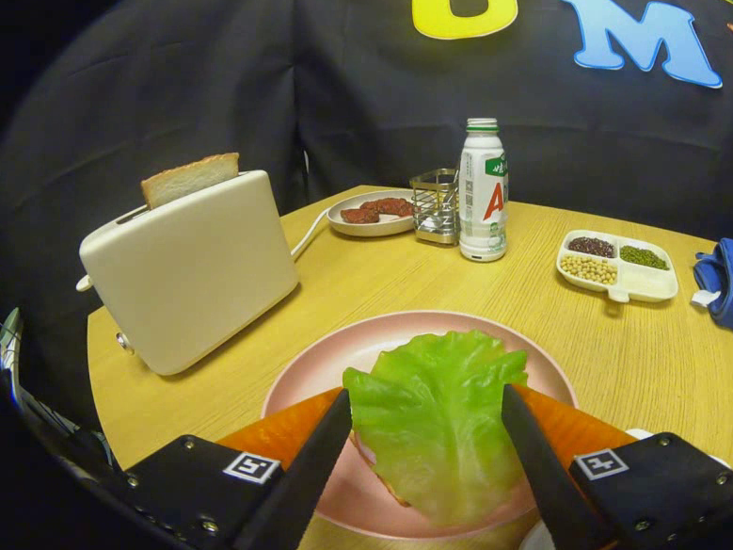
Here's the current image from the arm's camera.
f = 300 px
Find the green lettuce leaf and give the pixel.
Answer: (436, 414)
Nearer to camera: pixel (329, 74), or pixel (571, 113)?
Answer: Pixel (571, 113)
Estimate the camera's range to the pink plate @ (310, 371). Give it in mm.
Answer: 226 mm
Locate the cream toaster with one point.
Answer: (196, 273)
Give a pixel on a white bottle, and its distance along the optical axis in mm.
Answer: (483, 193), 316 mm
